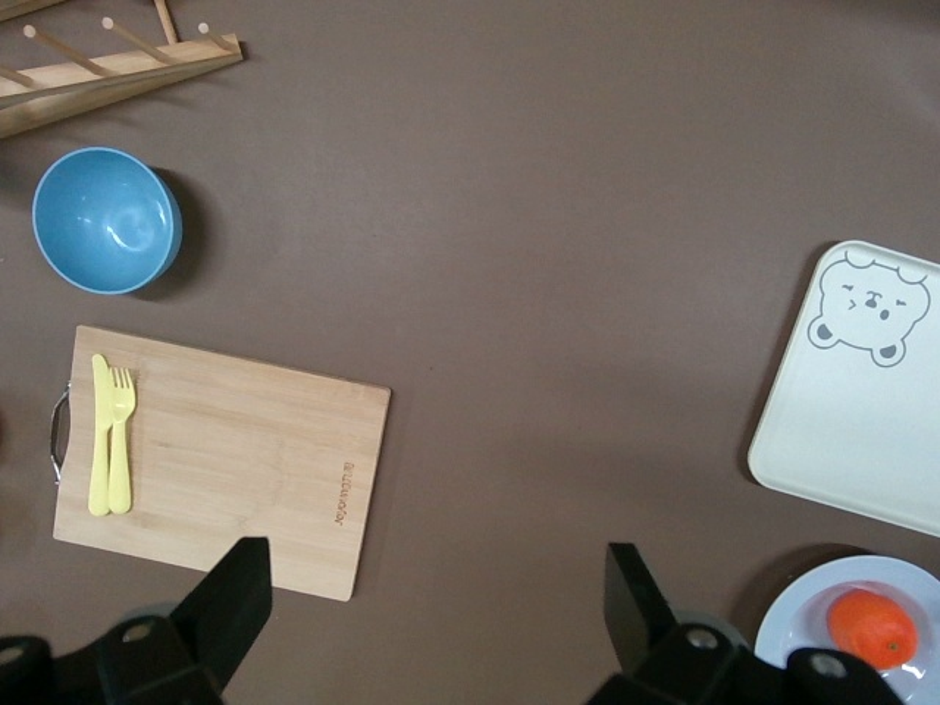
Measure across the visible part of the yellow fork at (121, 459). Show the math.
Real span ≈ 15.5 cm
Opposite edges: (120, 513), (124, 369)
Span in pixels = sqrt((124 - 120)^2 + (513 - 369)^2) = 144 px
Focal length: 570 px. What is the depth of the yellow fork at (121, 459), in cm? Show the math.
Depth = focal length * real span / span in pixels = 570 * 15.5 / 144 = 61.4 cm
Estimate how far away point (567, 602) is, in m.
0.625
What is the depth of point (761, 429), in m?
0.593
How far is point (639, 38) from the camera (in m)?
0.554
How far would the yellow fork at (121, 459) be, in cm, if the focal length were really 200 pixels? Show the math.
Depth = focal length * real span / span in pixels = 200 * 15.5 / 144 = 21.5 cm
